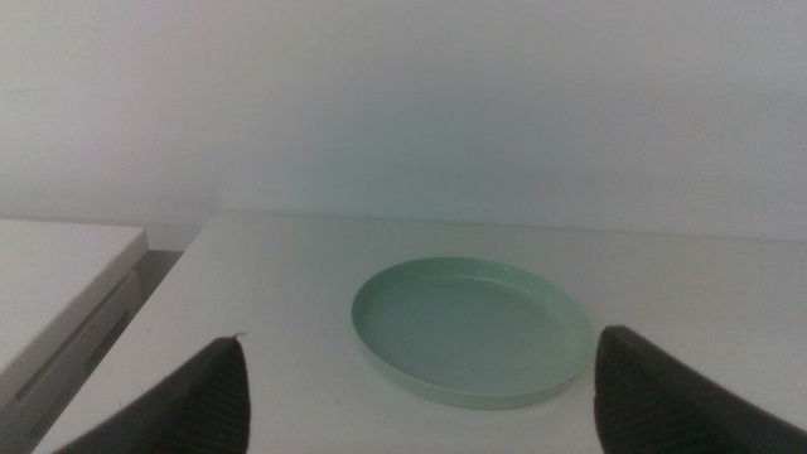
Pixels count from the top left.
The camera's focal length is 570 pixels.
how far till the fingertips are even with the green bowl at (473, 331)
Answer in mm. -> 305 mm.
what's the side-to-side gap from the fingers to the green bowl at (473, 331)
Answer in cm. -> 5.4 cm to the right.
